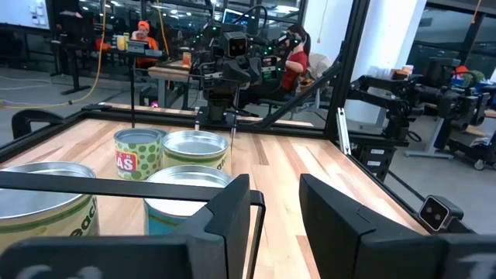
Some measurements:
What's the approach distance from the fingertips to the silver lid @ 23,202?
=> 0.023 meters
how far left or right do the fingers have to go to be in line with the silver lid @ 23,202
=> 0.138 meters left
